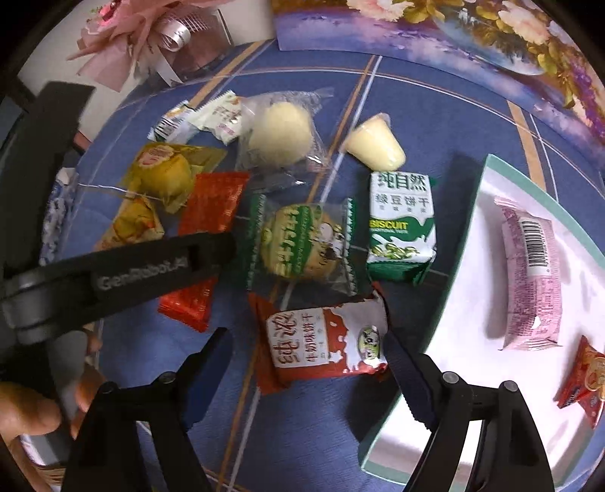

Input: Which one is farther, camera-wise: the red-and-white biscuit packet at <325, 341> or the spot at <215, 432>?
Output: The spot at <215, 432>.
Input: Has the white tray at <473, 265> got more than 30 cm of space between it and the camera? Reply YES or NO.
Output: NO.
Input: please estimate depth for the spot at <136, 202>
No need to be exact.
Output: About 16 cm.
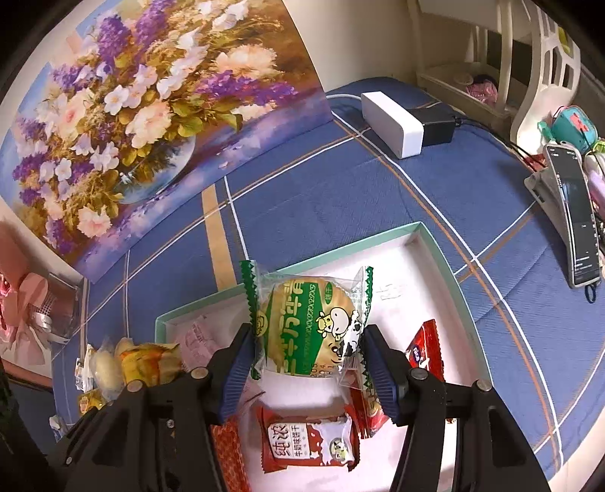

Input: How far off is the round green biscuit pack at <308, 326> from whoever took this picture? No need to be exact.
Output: About 10 cm.
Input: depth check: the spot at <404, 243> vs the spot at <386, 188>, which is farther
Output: The spot at <386, 188>.
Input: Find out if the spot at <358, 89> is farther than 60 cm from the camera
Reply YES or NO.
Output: NO.
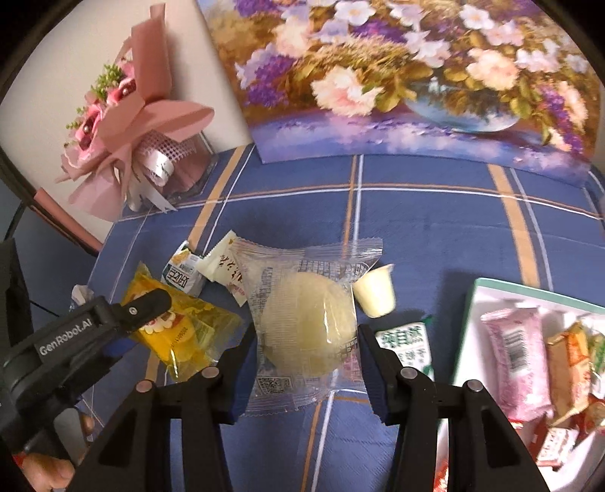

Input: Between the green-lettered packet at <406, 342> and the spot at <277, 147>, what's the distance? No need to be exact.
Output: About 31 cm.
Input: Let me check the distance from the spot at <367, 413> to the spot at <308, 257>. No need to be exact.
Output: About 14 cm.
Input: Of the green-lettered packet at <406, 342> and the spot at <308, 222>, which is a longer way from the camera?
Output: The spot at <308, 222>.
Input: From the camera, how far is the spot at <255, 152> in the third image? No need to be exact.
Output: About 38 cm.
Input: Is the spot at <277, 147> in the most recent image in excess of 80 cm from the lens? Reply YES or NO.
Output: NO.
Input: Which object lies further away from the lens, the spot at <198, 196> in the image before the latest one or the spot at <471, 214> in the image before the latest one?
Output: The spot at <198, 196> in the image before the latest one.
